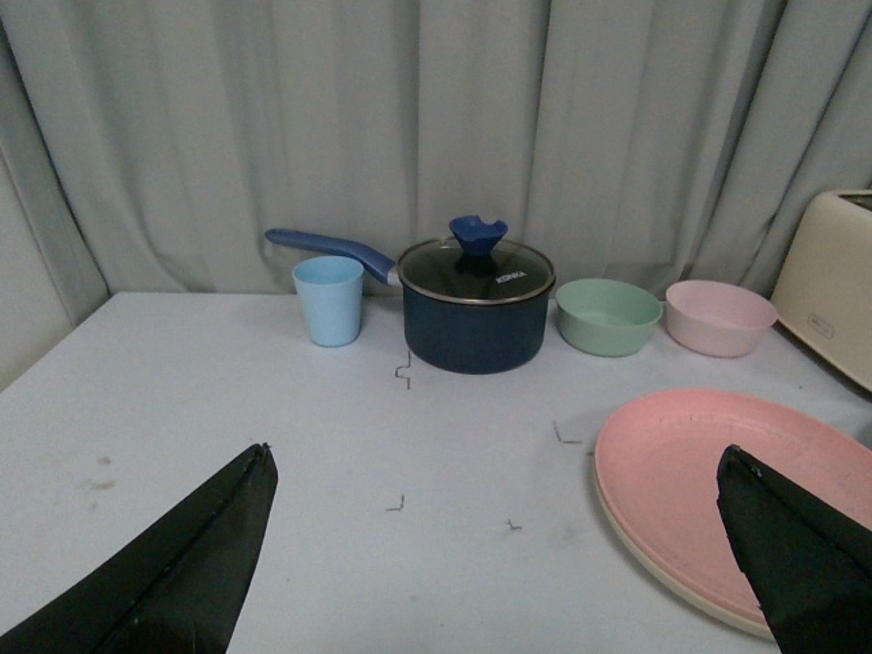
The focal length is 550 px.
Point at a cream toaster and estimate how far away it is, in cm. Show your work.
Pixel: (822, 299)
Opposite edges: (821, 194), (821, 354)
Size in pixels = 354 − 194 = 160 px
Physical size ≈ 17.8 cm
Depth = focal length × physical size / size in pixels = 550 × 17.8 / 160 = 61.2 cm
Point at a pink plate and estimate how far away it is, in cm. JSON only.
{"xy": [661, 446], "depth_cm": 45.9}
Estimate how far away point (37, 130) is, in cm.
57.9
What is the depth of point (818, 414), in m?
0.525
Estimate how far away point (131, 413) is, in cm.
51.4
